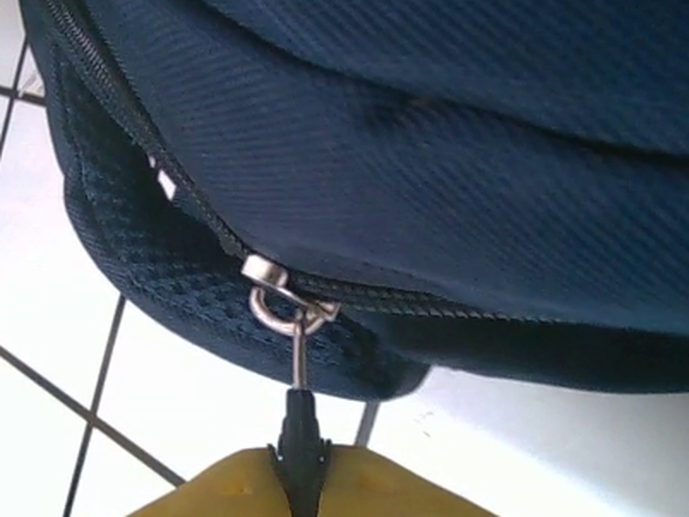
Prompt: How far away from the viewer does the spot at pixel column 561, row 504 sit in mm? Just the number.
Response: 144

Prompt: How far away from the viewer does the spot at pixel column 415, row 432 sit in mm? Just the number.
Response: 162

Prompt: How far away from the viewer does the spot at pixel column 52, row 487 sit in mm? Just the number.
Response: 235

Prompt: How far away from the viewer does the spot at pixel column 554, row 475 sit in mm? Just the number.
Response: 145

